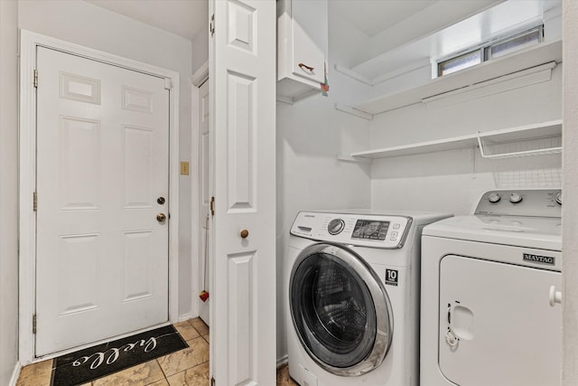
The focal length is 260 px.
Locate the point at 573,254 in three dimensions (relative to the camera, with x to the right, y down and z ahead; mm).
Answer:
(361, 78, 337)

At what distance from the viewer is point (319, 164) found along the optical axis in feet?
6.54

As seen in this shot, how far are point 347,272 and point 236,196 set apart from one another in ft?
2.18

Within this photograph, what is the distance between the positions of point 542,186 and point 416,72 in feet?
3.87

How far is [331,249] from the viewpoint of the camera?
52.6 inches

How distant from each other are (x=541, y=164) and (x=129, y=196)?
2.78m

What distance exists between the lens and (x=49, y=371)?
1632 millimetres

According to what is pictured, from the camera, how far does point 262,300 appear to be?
1.41 meters

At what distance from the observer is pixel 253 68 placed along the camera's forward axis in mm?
1369

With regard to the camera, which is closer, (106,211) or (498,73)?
(498,73)

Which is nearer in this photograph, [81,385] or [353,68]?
[81,385]

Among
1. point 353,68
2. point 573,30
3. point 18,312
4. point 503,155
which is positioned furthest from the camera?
point 353,68

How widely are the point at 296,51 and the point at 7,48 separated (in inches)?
62.7

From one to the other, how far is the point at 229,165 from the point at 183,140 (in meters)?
1.27

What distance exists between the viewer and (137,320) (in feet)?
6.89

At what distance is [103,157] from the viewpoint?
197 centimetres

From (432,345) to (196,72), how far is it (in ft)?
8.12

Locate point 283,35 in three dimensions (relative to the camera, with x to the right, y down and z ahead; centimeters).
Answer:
(-3, -89, 150)

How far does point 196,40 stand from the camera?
2322 millimetres

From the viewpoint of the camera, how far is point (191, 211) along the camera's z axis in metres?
2.38

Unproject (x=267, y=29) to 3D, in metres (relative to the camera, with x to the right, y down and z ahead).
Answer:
(-0.11, -0.87, 1.41)

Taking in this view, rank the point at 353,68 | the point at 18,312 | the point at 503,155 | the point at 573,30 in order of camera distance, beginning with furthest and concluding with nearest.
the point at 353,68 > the point at 18,312 > the point at 503,155 > the point at 573,30
